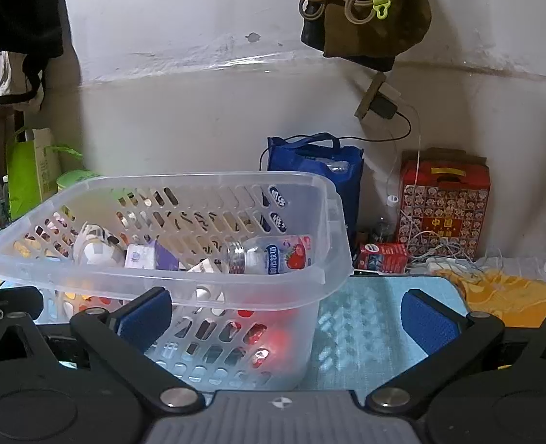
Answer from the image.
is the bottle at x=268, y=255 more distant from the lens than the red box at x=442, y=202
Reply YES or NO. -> NO
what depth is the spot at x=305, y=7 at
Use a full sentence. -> The spot at x=305, y=7 appears at a camera distance of 26.7in.
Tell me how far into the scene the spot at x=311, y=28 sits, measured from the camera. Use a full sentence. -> The spot at x=311, y=28 lies at roughly 26.9in from the camera.
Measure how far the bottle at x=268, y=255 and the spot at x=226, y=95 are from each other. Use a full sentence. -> The straight-line distance between the bottle at x=268, y=255 and the spot at x=226, y=95 is 30.7in.
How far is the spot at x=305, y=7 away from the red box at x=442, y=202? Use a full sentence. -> The segment joining the spot at x=305, y=7 and the red box at x=442, y=202 has a length of 24.5in.
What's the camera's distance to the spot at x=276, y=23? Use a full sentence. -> From the viewpoint of this photo, the spot at x=276, y=23 is 34.1in away.
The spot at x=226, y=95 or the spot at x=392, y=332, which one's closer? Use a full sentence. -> In the comparison between the spot at x=392, y=332 and the spot at x=226, y=95, the closer to the camera is the spot at x=392, y=332.
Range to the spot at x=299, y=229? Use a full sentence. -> Looking through the camera, the spot at x=299, y=229 is about 14.0in away.
